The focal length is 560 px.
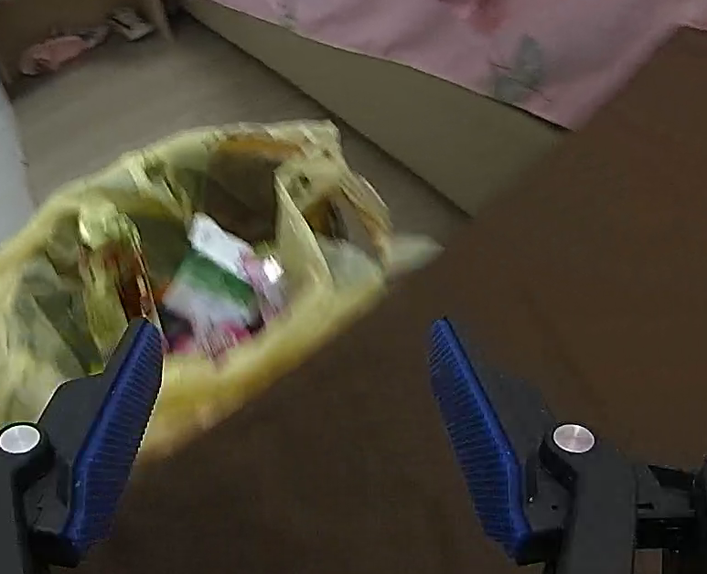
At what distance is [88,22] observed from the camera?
1683mm

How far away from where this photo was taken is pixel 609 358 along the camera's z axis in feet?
0.755

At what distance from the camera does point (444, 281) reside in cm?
26.1

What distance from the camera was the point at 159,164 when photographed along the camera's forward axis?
375mm

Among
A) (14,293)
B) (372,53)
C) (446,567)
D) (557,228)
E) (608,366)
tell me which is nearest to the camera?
(446,567)

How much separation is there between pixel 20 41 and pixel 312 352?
1941 mm

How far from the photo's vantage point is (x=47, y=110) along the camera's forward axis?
1480 mm

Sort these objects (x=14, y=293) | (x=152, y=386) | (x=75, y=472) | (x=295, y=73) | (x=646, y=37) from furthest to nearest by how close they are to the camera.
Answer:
(x=295, y=73) > (x=646, y=37) > (x=14, y=293) > (x=152, y=386) > (x=75, y=472)

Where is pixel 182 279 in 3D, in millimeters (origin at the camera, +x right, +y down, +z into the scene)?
(-112, -3, 363)

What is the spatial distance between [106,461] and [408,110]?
89.4 centimetres

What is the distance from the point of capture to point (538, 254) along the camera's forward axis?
265mm

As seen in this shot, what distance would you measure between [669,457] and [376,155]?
3.181ft

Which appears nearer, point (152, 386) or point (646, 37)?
point (152, 386)

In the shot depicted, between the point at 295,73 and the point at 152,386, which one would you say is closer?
the point at 152,386

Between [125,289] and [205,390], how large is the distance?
10.4 centimetres

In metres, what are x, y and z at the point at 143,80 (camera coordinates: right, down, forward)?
(-0.614, -0.593, 1.493)

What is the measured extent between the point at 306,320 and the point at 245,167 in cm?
15.3

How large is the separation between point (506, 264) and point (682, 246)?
0.099 meters

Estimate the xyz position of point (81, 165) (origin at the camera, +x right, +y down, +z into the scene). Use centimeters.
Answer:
(-67.6, -28.7, 127.2)

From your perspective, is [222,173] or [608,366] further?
[222,173]

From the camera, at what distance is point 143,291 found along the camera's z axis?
312 millimetres

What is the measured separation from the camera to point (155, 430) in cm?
23.6

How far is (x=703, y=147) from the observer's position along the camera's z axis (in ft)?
0.972
